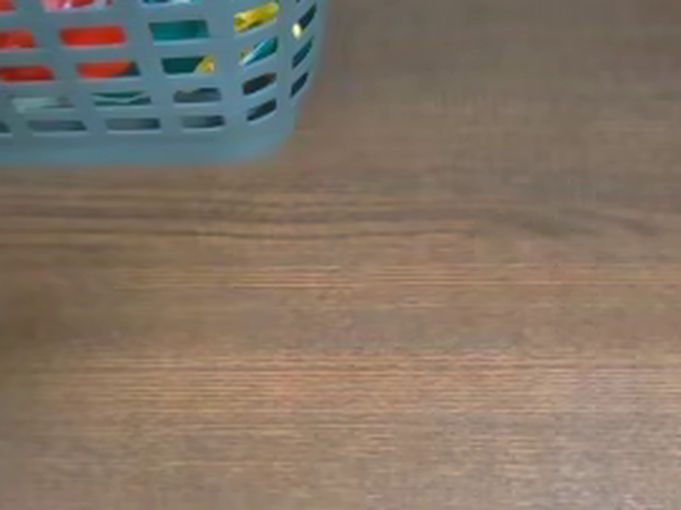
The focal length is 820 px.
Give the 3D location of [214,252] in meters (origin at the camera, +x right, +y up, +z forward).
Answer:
(-0.064, 0.001, 0.421)

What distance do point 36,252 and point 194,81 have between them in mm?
132

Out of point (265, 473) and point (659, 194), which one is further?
point (659, 194)

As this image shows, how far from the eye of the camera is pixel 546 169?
44.4 centimetres

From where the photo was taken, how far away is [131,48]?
0.338 metres

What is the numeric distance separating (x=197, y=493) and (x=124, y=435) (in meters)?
0.045

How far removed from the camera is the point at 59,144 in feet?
1.379

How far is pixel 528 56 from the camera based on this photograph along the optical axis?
0.481 meters

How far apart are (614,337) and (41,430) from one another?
278 millimetres

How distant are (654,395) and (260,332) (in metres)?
0.192

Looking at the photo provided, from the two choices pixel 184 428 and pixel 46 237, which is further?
pixel 46 237

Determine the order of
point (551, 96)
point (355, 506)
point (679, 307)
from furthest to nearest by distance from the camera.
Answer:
point (551, 96) > point (679, 307) > point (355, 506)

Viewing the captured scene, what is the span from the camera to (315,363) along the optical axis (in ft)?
1.288

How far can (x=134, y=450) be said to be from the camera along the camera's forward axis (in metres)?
0.373

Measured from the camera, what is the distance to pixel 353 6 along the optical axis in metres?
0.500

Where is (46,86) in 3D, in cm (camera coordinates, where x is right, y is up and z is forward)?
(-12.8, 7.3, 36.1)

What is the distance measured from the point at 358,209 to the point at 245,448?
13.8cm

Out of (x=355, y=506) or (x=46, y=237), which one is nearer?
(x=355, y=506)

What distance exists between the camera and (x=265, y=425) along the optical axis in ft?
1.242

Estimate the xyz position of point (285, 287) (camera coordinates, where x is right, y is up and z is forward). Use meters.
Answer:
(-0.028, -0.017, 0.411)

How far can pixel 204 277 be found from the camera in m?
0.414

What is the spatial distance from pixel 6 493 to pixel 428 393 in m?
0.199

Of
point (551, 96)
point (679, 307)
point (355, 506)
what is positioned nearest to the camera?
point (355, 506)
